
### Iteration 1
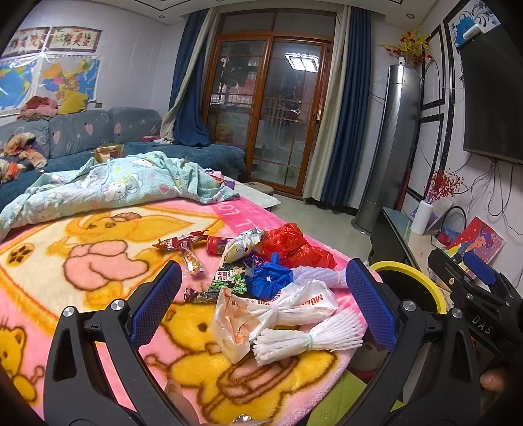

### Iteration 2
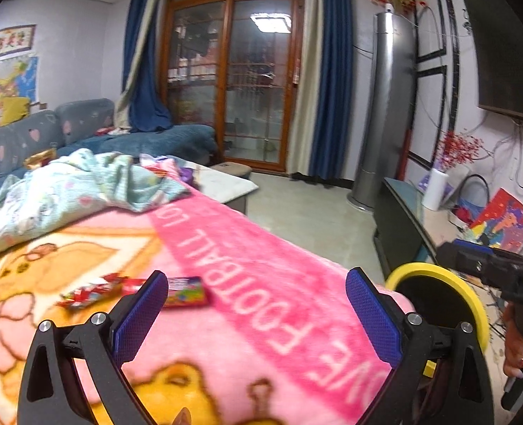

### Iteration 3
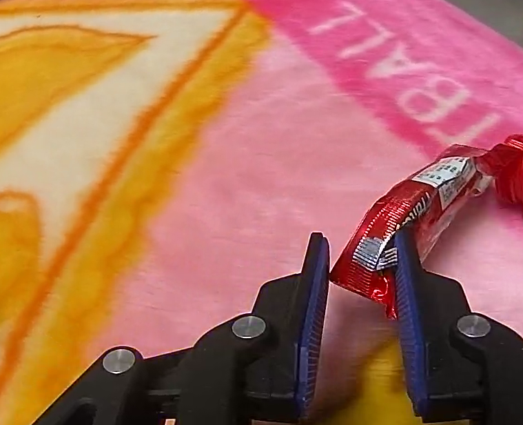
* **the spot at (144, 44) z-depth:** 0.2 m
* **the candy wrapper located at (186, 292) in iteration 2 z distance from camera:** 0.2 m
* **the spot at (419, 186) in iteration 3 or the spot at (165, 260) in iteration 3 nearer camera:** The spot at (419, 186) in iteration 3
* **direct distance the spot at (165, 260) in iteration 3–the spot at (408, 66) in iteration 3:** 0.2 m
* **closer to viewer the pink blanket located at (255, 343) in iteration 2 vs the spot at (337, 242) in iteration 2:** The pink blanket located at (255, 343) in iteration 2
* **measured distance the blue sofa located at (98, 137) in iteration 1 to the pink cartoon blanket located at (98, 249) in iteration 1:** 2.4 m
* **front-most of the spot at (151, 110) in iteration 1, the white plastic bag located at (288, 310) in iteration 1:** The white plastic bag located at (288, 310) in iteration 1
